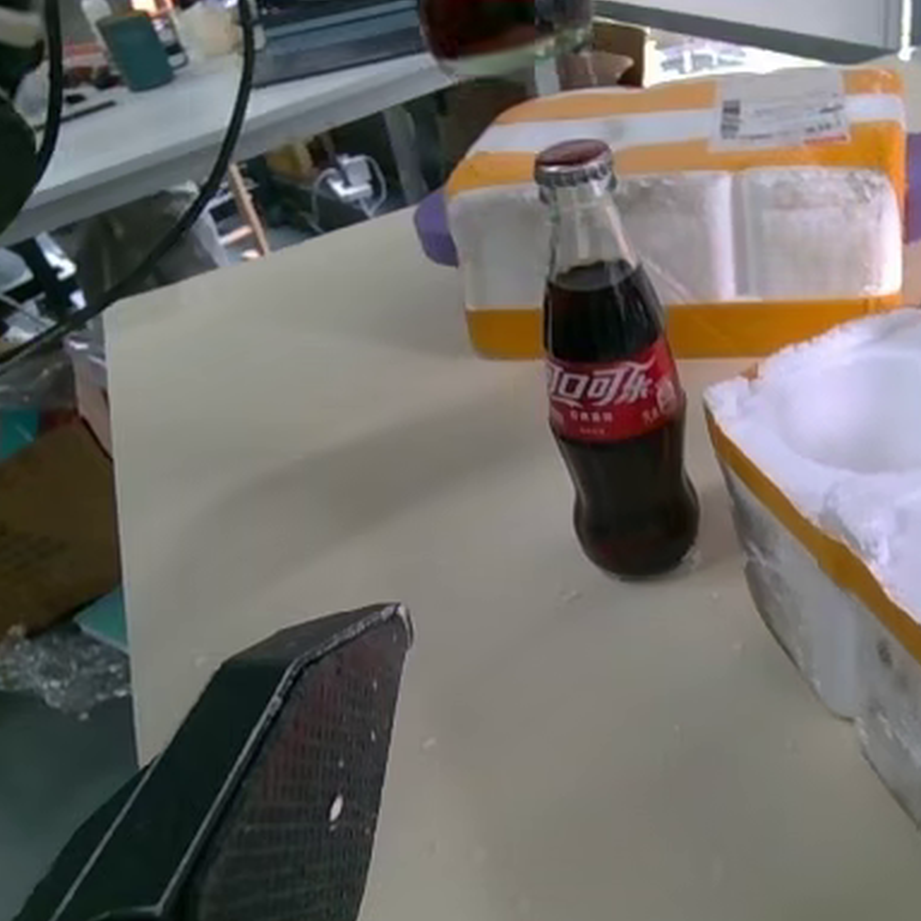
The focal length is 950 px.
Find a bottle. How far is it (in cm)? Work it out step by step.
Pixel: (615, 382)
Edge pixels: (583, 142), (638, 575)
Span in the image = √((638 − 583)² + (575 − 142)²) = 436 px
True span ≈ 17.2 cm
Depth = focal length × true span / span in the image = 950 × 17.2 / 436 = 37.5 cm
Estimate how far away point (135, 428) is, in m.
0.616
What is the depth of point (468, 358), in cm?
59.7
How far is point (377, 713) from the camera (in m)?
0.091
